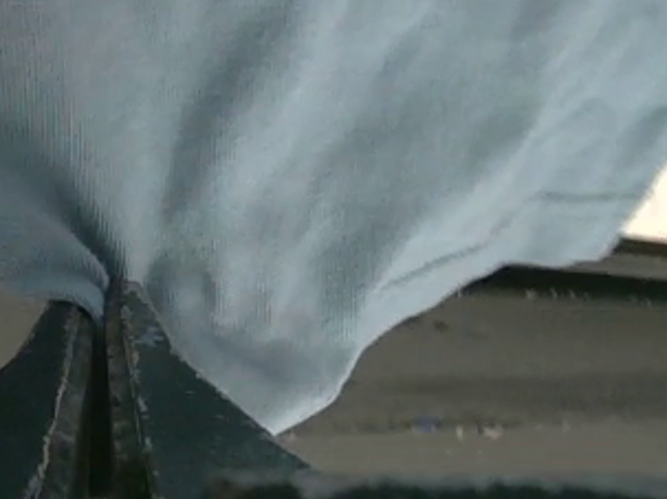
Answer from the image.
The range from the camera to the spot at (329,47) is 16.9 centimetres.
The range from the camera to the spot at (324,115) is 18.1 centimetres.
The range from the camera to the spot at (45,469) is 7.3 centimetres.
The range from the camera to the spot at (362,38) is 17.5 centimetres.
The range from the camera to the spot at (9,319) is 19.6 centimetres.
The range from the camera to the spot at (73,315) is 11.7 centimetres.
